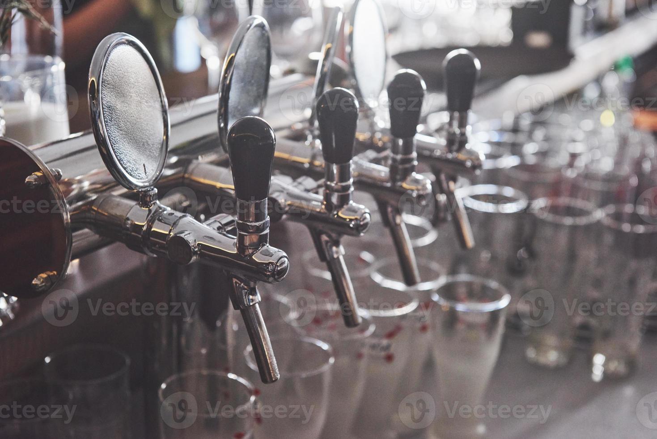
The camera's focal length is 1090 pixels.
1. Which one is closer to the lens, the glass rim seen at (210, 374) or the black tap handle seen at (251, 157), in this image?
black tap handle
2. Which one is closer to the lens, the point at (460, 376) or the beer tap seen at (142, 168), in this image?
beer tap seen at (142, 168)
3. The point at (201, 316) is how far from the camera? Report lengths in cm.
92.0
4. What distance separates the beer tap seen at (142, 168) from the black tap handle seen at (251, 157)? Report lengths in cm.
10.9
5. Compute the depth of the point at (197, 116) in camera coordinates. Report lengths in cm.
95.7
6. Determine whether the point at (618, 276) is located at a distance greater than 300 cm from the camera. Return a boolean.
false
